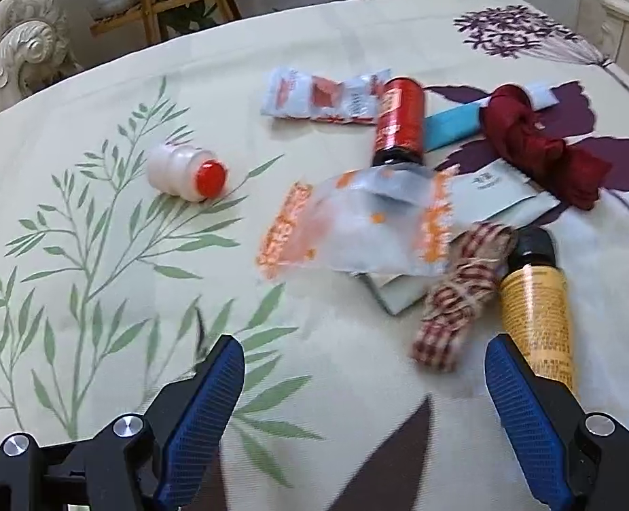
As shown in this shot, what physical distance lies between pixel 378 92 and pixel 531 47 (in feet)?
0.476

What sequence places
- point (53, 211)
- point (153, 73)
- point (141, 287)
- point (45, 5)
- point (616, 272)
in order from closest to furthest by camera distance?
1. point (616, 272)
2. point (141, 287)
3. point (53, 211)
4. point (153, 73)
5. point (45, 5)

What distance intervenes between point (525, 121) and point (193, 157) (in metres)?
0.153

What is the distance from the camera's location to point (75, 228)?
0.668 ft

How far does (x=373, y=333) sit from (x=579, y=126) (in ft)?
0.532

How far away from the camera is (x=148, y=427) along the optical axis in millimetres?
77

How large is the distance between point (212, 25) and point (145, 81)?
95.9 cm

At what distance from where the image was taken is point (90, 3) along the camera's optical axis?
37.16 inches

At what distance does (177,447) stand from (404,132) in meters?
0.149

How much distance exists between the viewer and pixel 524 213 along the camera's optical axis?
0.154m

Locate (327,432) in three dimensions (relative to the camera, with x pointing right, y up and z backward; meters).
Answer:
(0.003, -0.056, -0.124)

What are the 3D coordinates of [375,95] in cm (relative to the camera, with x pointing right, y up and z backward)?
(3.1, 8.5, -21.0)

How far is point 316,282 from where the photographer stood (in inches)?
6.23

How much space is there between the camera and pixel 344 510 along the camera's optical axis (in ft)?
0.354

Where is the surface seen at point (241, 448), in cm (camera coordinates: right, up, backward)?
(-2.5, -6.2, -12.4)

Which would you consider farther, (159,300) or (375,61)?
(375,61)

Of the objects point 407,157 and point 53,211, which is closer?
point 407,157

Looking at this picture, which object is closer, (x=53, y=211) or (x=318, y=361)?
(x=318, y=361)

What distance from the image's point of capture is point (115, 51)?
49.29 inches

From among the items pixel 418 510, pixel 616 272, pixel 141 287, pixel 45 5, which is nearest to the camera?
pixel 418 510

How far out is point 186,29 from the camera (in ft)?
3.566

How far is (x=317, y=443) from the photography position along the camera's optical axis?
0.122 m

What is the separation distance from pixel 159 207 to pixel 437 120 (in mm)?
148
